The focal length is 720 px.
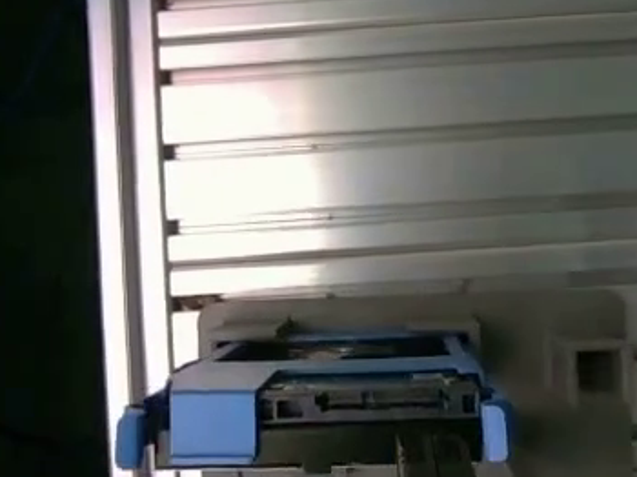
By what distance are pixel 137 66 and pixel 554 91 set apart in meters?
0.220

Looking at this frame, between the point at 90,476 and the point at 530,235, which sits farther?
the point at 90,476

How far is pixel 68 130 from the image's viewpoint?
1266mm

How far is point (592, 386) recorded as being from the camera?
1.106 ft

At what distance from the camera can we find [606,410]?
0.356 m

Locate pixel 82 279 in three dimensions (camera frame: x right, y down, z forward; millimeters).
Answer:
(-398, 68, 1268)

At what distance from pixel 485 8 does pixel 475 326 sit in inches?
6.59

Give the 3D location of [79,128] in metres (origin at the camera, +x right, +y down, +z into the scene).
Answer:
(-0.409, -0.191, 1.265)

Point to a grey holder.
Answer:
[585,330]

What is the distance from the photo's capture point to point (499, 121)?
1.204 ft

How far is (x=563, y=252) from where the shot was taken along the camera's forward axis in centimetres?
36.5

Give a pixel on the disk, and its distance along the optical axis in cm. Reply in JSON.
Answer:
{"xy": [332, 405], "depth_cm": 22.3}

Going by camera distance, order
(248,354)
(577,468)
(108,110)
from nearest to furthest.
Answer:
(248,354), (577,468), (108,110)

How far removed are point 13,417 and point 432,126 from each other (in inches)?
44.84

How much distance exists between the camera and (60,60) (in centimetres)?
126.6

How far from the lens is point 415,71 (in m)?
0.371

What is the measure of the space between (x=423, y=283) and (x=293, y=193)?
0.082 m

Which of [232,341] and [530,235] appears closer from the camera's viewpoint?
[232,341]

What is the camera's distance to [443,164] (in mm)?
371
